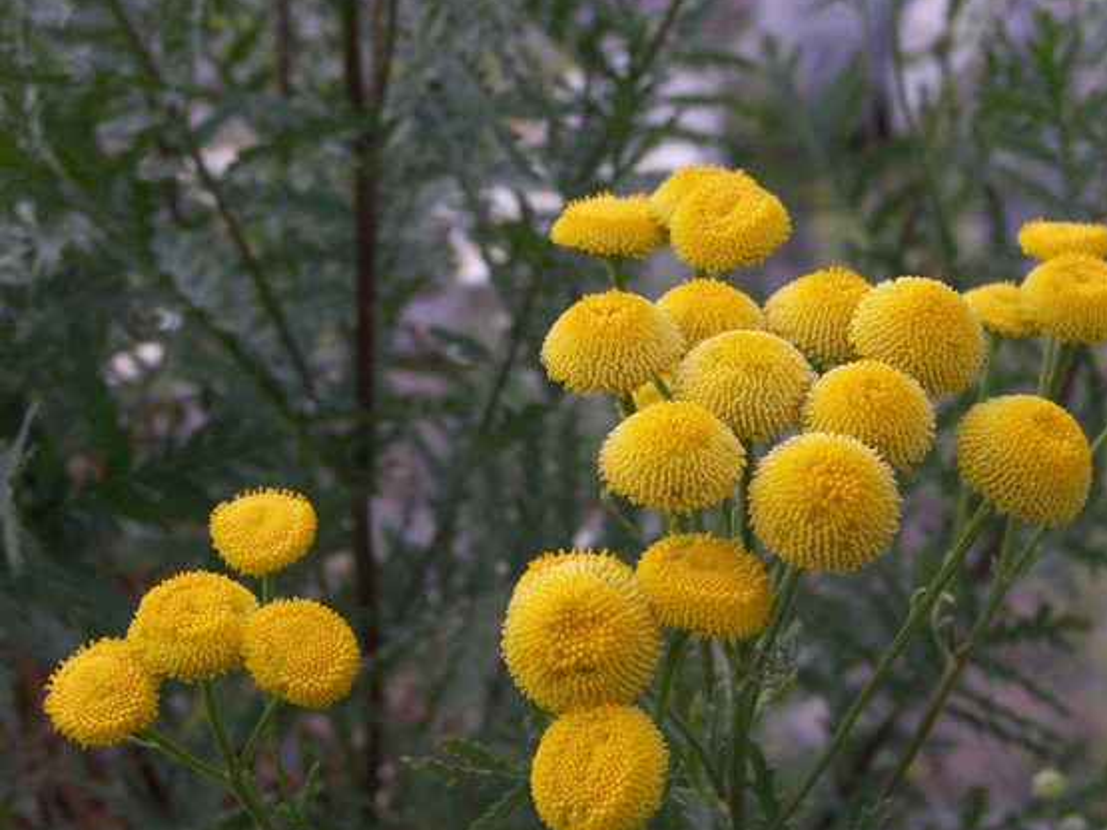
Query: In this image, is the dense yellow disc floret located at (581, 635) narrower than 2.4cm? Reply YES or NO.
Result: YES
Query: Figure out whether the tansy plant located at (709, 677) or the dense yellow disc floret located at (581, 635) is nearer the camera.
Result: The dense yellow disc floret
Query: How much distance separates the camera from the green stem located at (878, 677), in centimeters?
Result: About 14.1cm
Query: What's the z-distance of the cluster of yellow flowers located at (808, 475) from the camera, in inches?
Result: About 5.2in
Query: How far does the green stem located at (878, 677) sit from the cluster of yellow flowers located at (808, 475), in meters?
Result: About 0.018m
